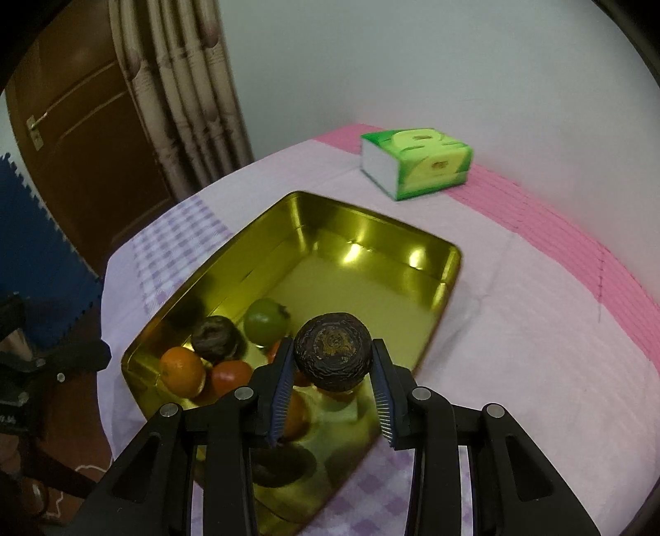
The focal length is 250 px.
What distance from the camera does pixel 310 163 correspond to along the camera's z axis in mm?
386

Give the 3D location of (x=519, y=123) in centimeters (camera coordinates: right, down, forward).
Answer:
(29.4, -24.6, 25.5)

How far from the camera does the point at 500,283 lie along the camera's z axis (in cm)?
21.1

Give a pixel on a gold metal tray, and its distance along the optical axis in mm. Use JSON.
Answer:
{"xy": [371, 219], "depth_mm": 216}

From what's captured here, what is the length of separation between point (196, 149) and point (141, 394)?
1.030 m

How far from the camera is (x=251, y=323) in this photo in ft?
0.583

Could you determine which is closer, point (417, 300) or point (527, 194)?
point (417, 300)

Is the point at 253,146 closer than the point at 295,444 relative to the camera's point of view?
No

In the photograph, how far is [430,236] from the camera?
0.189 meters

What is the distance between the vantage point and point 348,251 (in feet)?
0.817

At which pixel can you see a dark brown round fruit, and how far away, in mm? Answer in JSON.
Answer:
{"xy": [333, 351], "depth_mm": 106}

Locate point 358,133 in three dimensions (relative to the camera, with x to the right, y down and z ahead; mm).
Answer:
(57, -308, 465)

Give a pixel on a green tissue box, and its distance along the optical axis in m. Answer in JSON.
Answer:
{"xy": [415, 161], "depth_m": 0.262}

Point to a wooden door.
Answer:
(83, 136)

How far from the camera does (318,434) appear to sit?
0.495ft

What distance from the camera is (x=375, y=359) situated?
10.3cm

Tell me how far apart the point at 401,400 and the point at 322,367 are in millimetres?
39

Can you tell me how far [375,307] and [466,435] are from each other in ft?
0.491

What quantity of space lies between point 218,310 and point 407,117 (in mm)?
480

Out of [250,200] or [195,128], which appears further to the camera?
[195,128]

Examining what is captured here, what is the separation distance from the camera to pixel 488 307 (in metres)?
0.197
